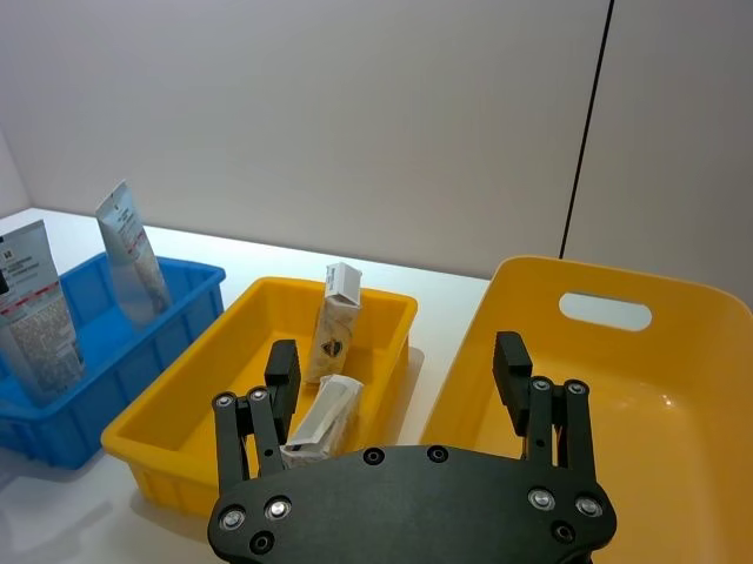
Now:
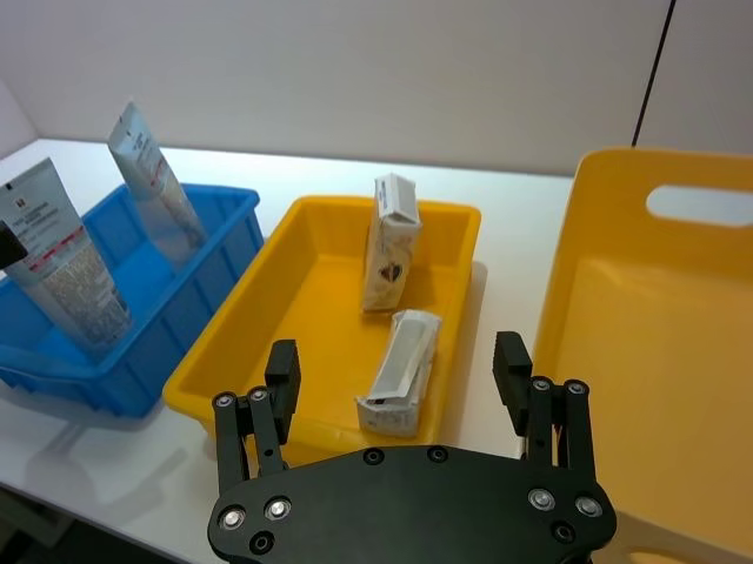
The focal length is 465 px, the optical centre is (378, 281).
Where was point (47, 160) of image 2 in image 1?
[40, 221]
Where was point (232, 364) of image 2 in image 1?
[174, 420]
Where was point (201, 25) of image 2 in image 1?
[197, 126]
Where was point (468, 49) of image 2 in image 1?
[421, 168]
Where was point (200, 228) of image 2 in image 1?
[166, 296]
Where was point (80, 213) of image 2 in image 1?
[58, 271]
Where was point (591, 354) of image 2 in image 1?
[506, 435]
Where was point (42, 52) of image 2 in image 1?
[52, 134]
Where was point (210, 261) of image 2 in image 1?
[169, 325]
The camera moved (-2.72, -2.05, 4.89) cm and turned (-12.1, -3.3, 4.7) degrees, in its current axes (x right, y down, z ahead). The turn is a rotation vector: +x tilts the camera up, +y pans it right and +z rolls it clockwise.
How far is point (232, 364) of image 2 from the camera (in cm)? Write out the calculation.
In image 1: (174, 420)
Lens distortion: small
Corrected for the turn = (174, 420) rotated by (12.1, 3.3, -4.7) degrees = (220, 330)
Parallax in y = 330 - 364 = -34 px
Pixels from centre = 330 - 281 = 49 px
Depth = (focal length * move down - pixels from centre * move ahead) / parallax = (465 * (-2.05) - 49 * 4.89) / (-34) = (-953.25 - 239.61) / (-34) = -1192.86 / (-34) = 35.1 cm
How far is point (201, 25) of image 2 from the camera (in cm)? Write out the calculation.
In image 1: (197, 126)
Lens distortion: small
Corrected for the turn = (197, 126) rotated by (12.1, 3.3, -4.7) degrees = (195, 28)
Parallax in x = 195 - 201 = -6 px, too small to triangulate
Depth: about 56.9 cm
